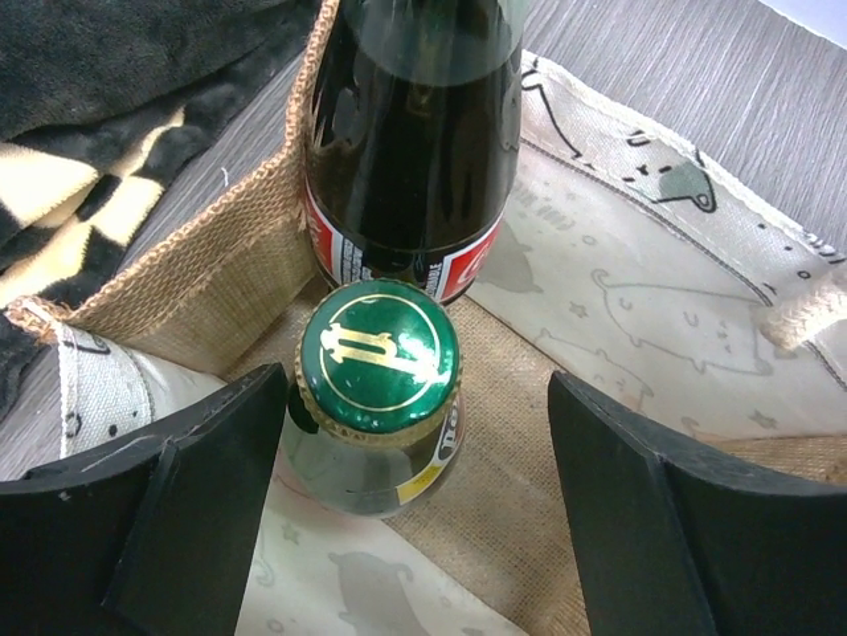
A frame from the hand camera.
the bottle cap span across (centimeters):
3.7
